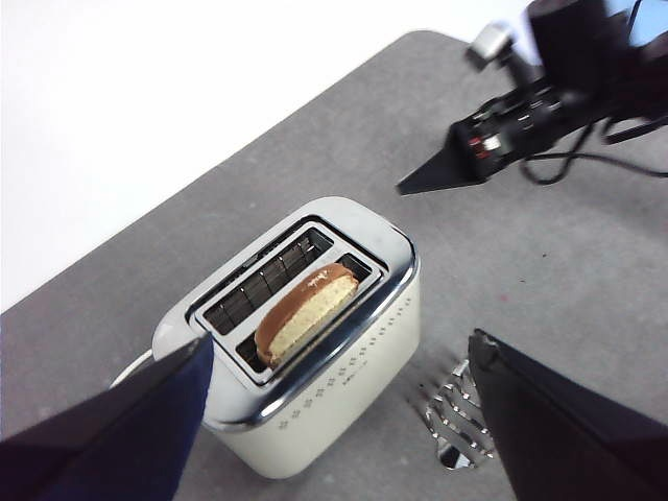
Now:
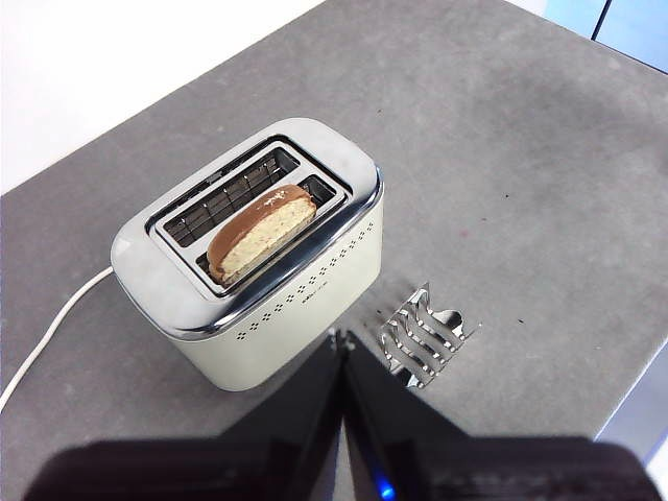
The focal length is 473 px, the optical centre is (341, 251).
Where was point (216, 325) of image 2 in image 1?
[258, 416]
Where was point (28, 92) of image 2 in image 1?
[72, 184]
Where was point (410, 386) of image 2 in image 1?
[460, 467]
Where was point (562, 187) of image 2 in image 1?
[601, 243]
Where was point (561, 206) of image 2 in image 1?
[602, 263]
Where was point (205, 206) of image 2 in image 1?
[242, 290]
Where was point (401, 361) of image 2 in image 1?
[448, 439]
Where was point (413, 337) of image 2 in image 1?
[460, 412]
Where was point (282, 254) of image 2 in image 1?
[321, 337]
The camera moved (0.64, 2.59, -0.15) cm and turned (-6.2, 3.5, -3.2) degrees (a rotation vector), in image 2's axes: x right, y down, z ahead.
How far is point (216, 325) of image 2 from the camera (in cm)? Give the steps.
Same point in image 1: (258, 416)
Lens distortion: small
Without the rotation = (258, 416) rotated by (6.2, -3.5, 3.2) degrees = (223, 357)
Disparity in y = 357 − 325 = 32 px
Pixels from centre = 357 − 251 = 106 px
Depth = (focal length × move down − pixels from centre × move ahead) / disparity = (473 × 2.59 − 106 × (-0.15)) / 32 = (1225.07 − (-15.9)) / 32 = 1240.97 / 32 = 38.8 cm
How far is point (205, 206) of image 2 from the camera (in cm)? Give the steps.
Same point in image 1: (242, 290)
Lens distortion: small
Without the rotation = (242, 290) rotated by (6.2, -3.5, 3.2) degrees = (211, 232)
Disparity in y = 232 − 206 = 26 px
Pixels from centre = 232 − 251 = -19 px
Depth = (focal length × move down − pixels from centre × move ahead) / disparity = (473 × 2.59 − (-19) × (-0.15)) / 26 = (1225.07 − 2.85) / 26 = 1222.22 / 26 = 47.0 cm
